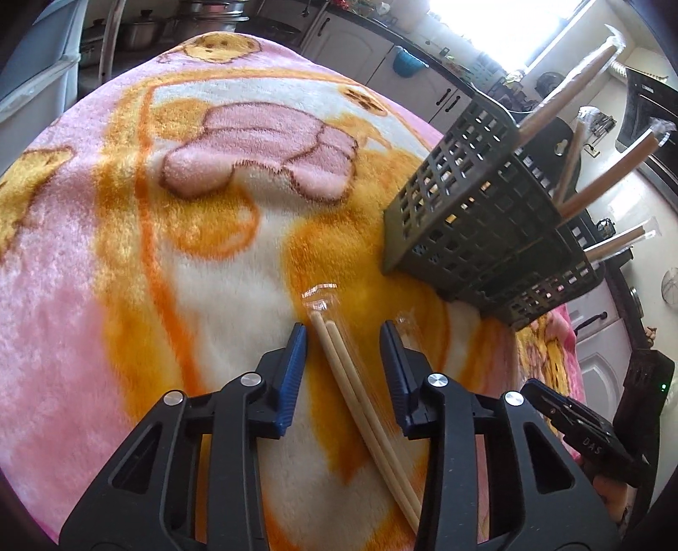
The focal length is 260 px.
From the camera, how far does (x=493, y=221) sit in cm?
12.6

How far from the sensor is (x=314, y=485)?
3.24 inches

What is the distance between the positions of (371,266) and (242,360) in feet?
0.317

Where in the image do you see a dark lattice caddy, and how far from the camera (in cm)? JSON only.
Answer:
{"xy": [479, 212], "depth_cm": 12.3}

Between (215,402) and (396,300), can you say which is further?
(396,300)

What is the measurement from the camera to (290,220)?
149mm

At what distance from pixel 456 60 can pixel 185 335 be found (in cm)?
206.0

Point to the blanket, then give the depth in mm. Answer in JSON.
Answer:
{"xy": [127, 254], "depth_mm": 92}

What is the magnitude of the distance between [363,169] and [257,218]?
124mm

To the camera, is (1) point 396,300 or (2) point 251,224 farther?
(1) point 396,300

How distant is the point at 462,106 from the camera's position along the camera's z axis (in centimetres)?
109.3

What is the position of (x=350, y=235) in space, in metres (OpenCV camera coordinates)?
(0.008, -0.022, 0.168)

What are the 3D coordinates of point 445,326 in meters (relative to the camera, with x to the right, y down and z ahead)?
(0.074, 0.039, 0.168)

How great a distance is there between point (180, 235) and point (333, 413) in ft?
0.364

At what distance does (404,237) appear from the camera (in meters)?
0.160

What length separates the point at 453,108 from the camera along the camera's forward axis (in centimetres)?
112.4

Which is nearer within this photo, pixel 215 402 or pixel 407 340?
pixel 215 402

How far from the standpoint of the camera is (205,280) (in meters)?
0.108

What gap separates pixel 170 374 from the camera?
8.1cm
